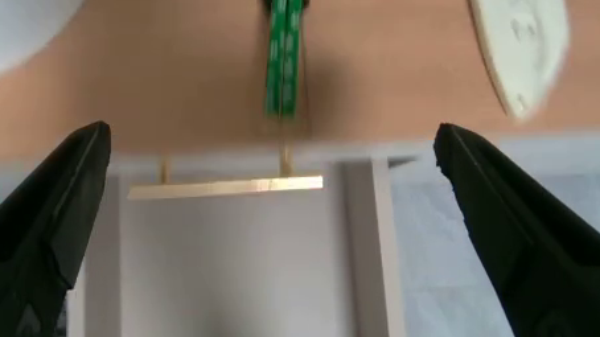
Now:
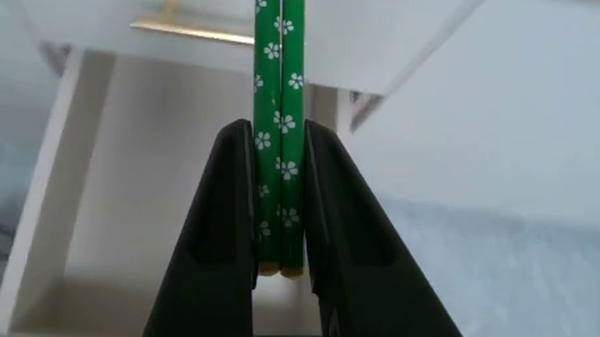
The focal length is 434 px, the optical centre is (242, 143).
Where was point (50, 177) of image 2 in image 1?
[90, 304]
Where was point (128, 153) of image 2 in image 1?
[161, 231]
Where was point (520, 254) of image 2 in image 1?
[587, 210]
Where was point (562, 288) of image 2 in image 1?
out of view
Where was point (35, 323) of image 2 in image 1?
out of view
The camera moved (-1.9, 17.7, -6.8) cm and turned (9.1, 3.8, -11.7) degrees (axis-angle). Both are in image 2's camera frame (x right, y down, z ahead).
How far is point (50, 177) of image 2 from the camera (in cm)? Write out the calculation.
Same point in image 1: (90, 304)
Lens distortion: small
Without the rotation = (90, 304) rotated by (-9.1, -3.8, 11.7) degrees = (4, 352)
Parallax in y = 352 - 177 = 175 px
Pixels from centre = 352 - 143 = 209 px
Depth = (focal length · move down - pixels from centre · move ahead) / parallax = (434 · 17.7 - 209 · (-6.8)) / 175 = (7681.8 - (-1421.2)) / 175 = 9103 / 175 = 52.0 cm
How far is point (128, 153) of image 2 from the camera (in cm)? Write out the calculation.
Same point in image 1: (161, 231)
Lens distortion: small
Without the rotation = (161, 231) rotated by (-9.1, -3.8, 11.7) degrees = (102, 285)
Parallax in y = 285 - 153 = 132 px
Pixels from centre = 285 - 143 = 142 px
Depth = (focal length · move down - pixels from centre · move ahead) / parallax = (434 · 17.7 - 142 · (-6.8)) / 132 = (7681.8 - (-965.6)) / 132 = 8647.4 / 132 = 65.5 cm
